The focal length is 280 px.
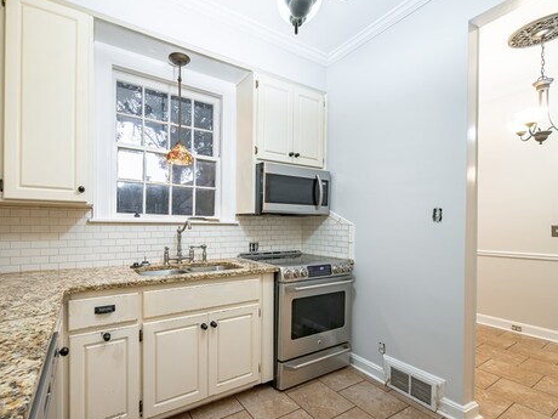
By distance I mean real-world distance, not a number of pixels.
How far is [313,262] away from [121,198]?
1.64 meters

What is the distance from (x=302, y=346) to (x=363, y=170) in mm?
1541

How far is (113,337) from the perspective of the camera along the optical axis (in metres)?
1.37

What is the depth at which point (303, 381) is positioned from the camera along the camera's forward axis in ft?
7.01

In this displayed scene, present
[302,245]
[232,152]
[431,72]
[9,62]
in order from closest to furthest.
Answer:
1. [9,62]
2. [431,72]
3. [232,152]
4. [302,245]

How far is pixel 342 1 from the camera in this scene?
7.40 feet

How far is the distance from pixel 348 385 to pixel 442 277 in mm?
1068

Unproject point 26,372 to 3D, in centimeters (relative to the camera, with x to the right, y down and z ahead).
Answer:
(-55, 36, 52)

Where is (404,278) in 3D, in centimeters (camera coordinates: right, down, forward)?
(92, 53, 224)

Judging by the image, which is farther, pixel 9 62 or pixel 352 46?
pixel 352 46

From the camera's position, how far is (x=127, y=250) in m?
1.95

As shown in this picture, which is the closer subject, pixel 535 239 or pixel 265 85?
pixel 265 85

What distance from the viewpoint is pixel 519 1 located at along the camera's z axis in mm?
1876

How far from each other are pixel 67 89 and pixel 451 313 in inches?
109

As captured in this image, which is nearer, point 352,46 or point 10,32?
point 10,32

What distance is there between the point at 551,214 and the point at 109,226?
14.4 ft

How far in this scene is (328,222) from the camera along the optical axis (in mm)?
2823

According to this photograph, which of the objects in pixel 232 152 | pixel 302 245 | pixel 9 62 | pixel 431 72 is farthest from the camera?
pixel 302 245

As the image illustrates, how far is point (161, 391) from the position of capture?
1520mm

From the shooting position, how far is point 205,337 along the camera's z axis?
1711 mm

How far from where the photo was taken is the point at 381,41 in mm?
2516

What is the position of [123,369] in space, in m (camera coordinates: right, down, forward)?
(-0.88, 0.90, 1.40)

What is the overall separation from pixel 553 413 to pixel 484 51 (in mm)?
2883
